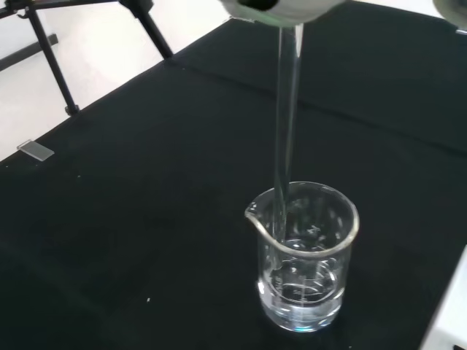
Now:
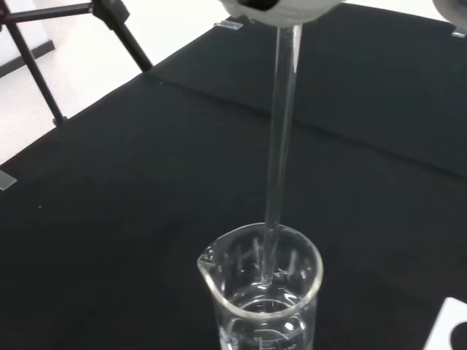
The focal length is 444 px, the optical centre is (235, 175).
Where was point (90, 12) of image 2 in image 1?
[117, 0]
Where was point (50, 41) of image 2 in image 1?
[54, 35]
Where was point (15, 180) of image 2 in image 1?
[53, 152]
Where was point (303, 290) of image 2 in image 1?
[337, 241]
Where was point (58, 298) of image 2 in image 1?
[102, 255]
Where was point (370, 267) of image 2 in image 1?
[387, 233]
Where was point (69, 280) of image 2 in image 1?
[112, 240]
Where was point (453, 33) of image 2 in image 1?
[458, 31]
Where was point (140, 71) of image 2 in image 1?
[162, 58]
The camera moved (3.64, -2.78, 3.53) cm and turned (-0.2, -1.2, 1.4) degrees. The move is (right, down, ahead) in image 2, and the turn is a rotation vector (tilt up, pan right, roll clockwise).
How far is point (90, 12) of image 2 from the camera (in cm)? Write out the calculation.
In image 1: (117, 0)
Lens distortion: small
Corrected for the turn = (117, 0) rotated by (0.2, 1.2, -1.4) degrees = (123, 2)
Disparity in x = 123 - 90 = 33 px
Pixels from centre = 123 - 235 = -112 px
Depth = (focal length · move right - pixels from centre · move ahead) / disparity = (444 · 3.64 - (-112) · 3.53) / 33 = (1616.16 - (-395.36)) / 33 = 2011.52 / 33 = 61.0 cm
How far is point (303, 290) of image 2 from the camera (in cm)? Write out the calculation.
In image 1: (337, 241)
Lens distortion: small
Corrected for the turn = (337, 241) rotated by (0.2, 1.2, -1.4) degrees = (348, 237)
Disparity in y = 237 - 290 = -53 px
Pixels from centre = 237 - 175 = 62 px
Depth = (focal length · move down - pixels from centre · move ahead) / disparity = (444 · (-2.78) - 62 · 3.53) / (-53) = (-1234.32 - 218.86) / (-53) = -1453.18 / (-53) = 27.4 cm
